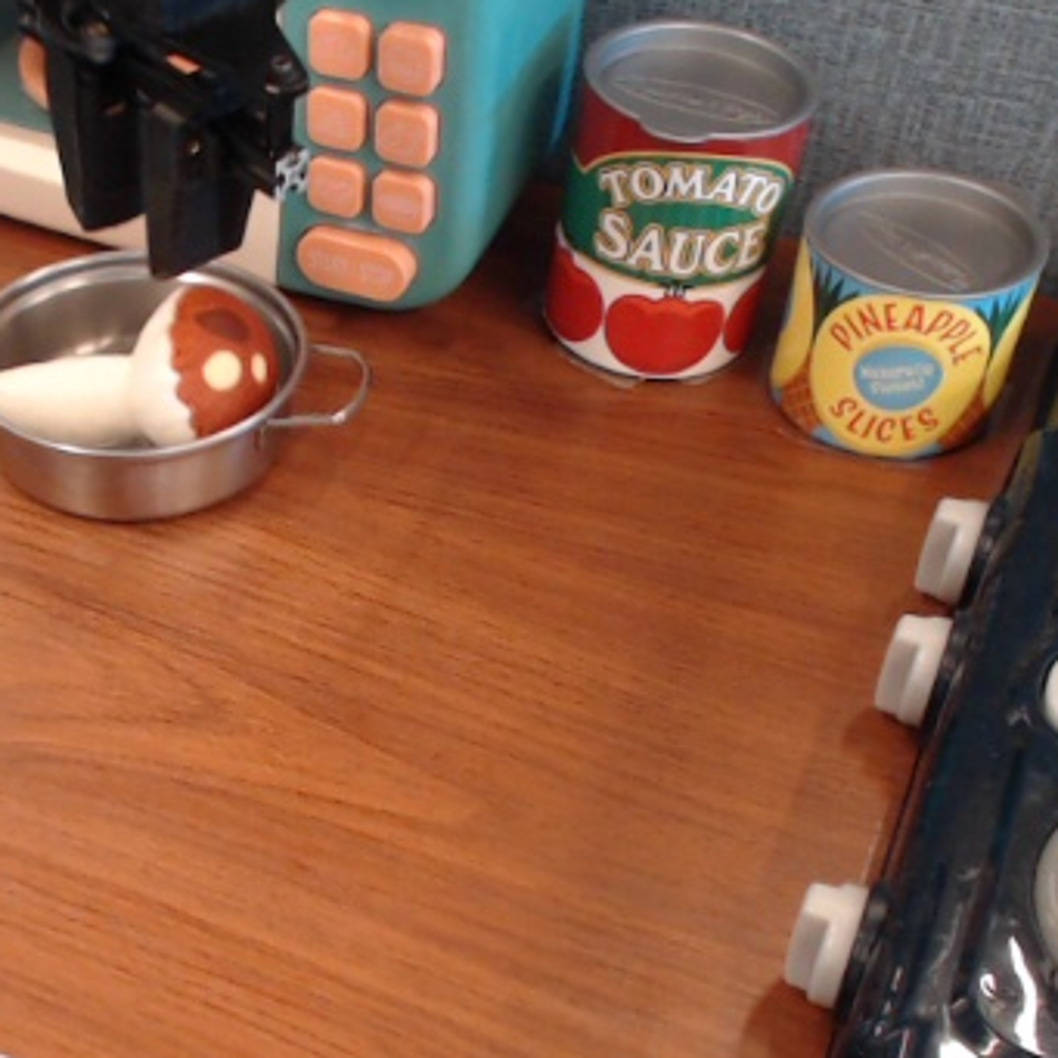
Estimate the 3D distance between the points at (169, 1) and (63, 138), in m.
0.059
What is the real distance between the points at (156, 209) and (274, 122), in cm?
4.6
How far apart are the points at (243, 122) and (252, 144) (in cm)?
1.0
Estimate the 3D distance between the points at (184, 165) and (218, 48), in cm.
2.8
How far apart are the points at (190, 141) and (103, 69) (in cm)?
4.3
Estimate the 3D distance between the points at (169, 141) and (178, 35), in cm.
2.3
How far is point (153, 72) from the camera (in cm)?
45.7
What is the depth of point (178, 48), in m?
0.430
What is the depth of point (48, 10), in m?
0.476
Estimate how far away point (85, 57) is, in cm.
46.2
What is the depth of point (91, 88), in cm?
46.9
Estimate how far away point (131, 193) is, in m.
0.499
